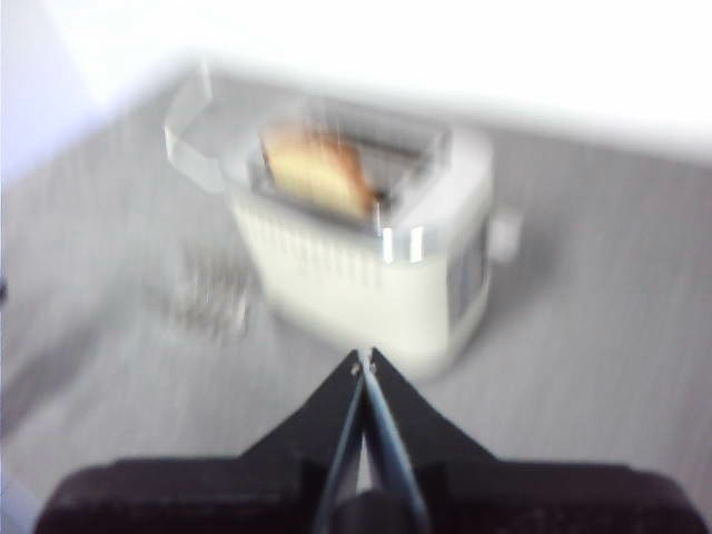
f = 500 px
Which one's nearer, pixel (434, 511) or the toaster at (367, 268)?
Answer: pixel (434, 511)
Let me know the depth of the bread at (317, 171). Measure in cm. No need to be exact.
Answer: 44 cm
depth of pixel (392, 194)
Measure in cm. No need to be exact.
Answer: 42 cm
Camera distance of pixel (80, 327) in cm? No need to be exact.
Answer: 62 cm
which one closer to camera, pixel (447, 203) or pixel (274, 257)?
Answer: pixel (447, 203)
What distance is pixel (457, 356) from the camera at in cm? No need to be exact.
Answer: 52 cm
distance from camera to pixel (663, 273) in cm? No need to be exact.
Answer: 55 cm
